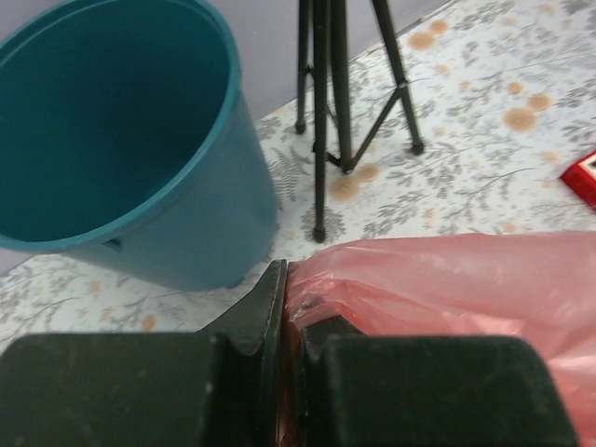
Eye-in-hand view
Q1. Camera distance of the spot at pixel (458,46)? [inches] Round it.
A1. 22 in.

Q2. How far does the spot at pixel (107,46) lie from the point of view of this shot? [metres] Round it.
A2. 0.35 m.

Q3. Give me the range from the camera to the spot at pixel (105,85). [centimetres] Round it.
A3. 38 cm.

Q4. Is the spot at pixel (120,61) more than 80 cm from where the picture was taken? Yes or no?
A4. No.

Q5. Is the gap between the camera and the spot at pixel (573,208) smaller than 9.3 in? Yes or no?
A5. No.

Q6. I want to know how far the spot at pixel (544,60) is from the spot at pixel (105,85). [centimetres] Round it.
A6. 60 cm.

